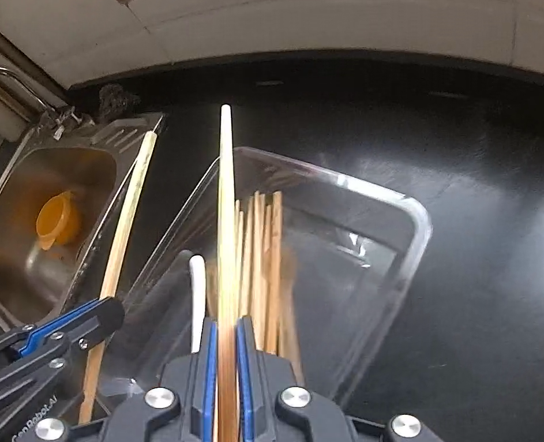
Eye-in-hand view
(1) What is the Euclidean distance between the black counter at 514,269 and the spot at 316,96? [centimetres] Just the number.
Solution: 27.8
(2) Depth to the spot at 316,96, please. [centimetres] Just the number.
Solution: 39.2
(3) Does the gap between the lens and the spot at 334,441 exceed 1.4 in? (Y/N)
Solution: Y
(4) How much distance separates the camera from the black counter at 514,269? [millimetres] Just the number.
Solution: 236
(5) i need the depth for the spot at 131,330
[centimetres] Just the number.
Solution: 30.9
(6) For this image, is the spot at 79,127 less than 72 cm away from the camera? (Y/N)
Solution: Y
